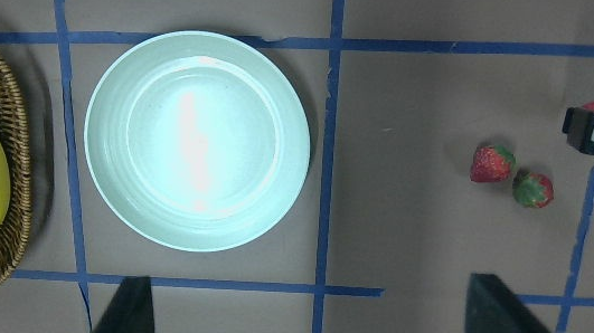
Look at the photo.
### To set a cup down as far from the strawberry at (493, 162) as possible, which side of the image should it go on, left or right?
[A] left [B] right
[A]

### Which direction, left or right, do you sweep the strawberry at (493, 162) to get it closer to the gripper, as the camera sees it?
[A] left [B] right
[A]

